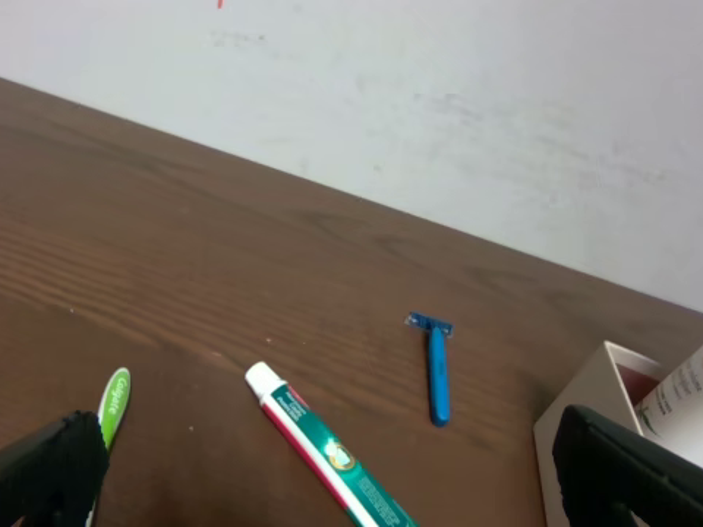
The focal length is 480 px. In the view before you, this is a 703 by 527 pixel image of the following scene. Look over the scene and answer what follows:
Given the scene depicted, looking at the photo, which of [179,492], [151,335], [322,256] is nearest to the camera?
[179,492]

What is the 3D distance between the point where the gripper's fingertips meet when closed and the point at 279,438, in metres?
0.203

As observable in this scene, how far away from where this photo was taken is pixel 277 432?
0.285 metres

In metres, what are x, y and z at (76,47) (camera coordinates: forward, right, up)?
(0.549, -0.332, 0.261)

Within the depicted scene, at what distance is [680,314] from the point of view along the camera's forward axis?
2.107 feet

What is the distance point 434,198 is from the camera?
61.4cm

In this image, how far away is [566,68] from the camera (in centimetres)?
52.8

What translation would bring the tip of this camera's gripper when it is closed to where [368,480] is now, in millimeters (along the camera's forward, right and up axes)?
(166, 16, -85)

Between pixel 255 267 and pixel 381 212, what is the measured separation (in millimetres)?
229

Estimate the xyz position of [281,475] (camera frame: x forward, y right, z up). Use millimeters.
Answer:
(262, -39, -118)

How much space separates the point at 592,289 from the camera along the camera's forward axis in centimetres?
61.6

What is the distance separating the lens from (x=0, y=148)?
0.438m

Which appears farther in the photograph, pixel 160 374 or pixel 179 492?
pixel 160 374

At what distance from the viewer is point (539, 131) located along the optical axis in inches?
22.18

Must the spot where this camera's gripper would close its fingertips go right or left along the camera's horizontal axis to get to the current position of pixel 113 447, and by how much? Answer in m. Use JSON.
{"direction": "left", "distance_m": 0.118}

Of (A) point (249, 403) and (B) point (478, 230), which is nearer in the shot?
(A) point (249, 403)

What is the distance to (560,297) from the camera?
1.860 ft

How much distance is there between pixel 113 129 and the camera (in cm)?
55.2

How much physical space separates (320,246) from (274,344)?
158 millimetres

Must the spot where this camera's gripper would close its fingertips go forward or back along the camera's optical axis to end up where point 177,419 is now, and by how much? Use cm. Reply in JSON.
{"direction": "forward", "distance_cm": 17.3}

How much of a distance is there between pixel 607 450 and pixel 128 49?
0.630 m

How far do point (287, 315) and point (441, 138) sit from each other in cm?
31.6

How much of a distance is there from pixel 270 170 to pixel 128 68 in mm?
210

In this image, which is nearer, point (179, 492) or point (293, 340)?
point (179, 492)

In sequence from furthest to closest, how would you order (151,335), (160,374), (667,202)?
(667,202)
(151,335)
(160,374)

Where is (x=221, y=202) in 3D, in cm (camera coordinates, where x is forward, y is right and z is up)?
(49.1, -13.7, 6.4)

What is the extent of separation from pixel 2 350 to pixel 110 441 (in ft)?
0.304
